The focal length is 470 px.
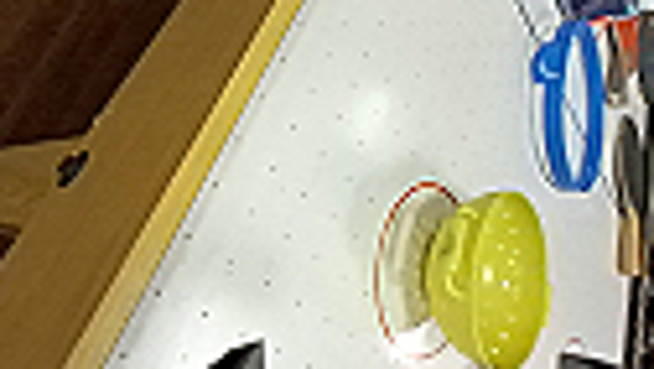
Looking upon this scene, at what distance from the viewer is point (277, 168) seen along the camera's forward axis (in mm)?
247

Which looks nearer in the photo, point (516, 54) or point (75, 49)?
point (516, 54)

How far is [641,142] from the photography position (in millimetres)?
794

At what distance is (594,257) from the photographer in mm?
627

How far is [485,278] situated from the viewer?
0.371 m

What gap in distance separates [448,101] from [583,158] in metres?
0.321

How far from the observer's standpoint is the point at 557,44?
1.570 ft

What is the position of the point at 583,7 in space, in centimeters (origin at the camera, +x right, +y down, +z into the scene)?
(29.2, -20.1, 52.5)

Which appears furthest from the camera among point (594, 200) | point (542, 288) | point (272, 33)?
point (594, 200)

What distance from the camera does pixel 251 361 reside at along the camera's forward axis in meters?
0.113

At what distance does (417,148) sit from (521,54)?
213mm

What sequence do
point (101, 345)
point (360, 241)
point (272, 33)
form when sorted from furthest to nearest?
point (360, 241) > point (272, 33) > point (101, 345)

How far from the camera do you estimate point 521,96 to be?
46.8 centimetres

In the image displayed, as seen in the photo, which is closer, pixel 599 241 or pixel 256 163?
pixel 256 163

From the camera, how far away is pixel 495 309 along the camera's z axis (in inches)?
14.40

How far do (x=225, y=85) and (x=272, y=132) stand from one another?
4.5cm

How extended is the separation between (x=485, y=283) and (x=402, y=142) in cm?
13.5

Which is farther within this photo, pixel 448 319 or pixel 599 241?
pixel 599 241

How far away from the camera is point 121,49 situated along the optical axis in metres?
0.953

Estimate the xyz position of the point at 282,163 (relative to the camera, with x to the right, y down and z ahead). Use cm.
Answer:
(-2.3, -1.1, 24.9)

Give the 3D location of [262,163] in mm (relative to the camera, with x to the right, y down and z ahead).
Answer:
(-33, -11, 240)

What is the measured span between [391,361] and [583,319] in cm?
39.4

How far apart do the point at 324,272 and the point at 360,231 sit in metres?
0.038
